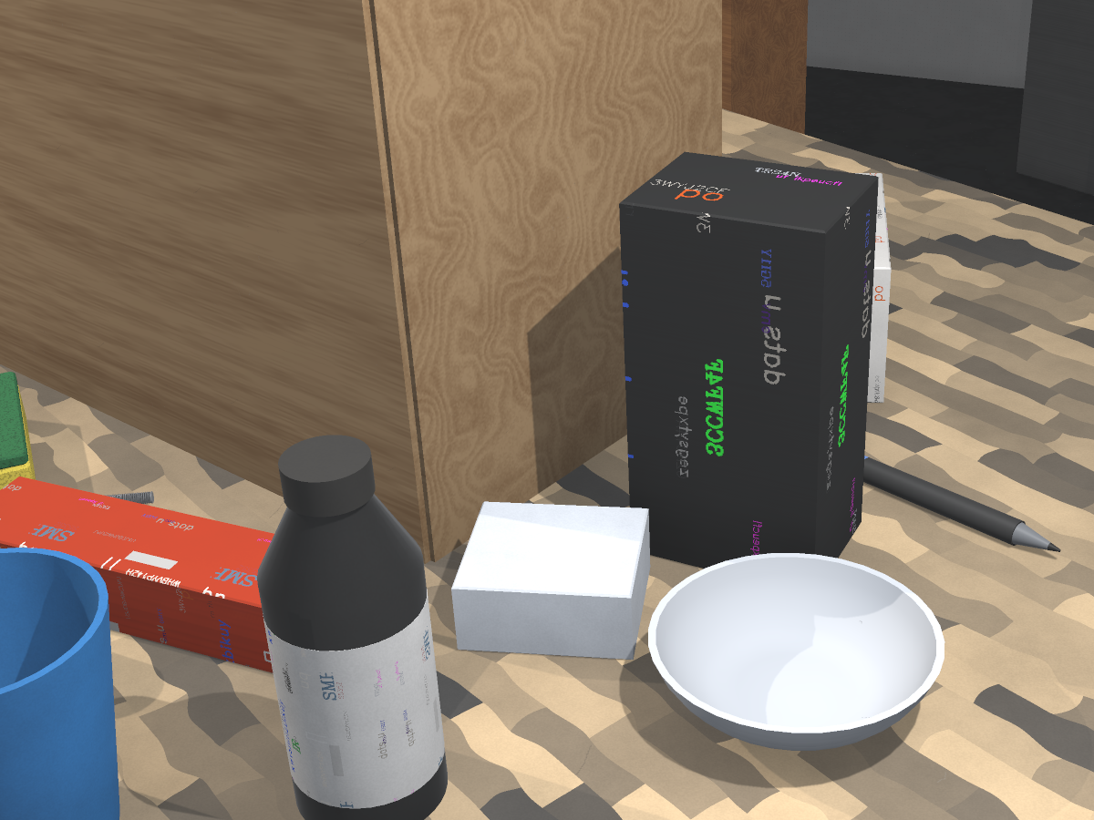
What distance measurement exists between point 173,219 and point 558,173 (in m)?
0.180

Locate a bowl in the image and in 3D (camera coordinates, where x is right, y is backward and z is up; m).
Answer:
(796,650), at (0.099, -0.621, -0.096)

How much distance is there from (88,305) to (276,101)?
8.78 inches

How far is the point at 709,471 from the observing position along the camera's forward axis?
65.3 cm

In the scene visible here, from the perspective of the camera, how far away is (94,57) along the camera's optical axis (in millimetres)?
705

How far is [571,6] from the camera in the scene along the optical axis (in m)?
0.661

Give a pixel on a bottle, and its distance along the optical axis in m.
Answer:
(351, 642), 0.506 m

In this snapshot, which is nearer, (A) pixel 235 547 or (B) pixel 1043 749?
(B) pixel 1043 749

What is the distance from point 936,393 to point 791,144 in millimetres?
388

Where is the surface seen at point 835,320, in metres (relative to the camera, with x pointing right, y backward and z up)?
(0.113, -0.609, 0.035)

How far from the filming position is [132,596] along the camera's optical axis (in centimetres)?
64.6

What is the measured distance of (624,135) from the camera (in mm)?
715

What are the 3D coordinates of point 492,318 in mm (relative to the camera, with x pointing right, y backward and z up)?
(-24, -679, 40)

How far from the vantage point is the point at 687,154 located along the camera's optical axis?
657mm

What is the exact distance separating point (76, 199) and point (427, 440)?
0.773 feet

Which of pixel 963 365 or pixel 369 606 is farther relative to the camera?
pixel 963 365

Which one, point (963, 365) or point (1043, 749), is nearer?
point (1043, 749)

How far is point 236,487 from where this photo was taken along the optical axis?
29.98 inches

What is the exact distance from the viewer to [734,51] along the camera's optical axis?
7.527 ft
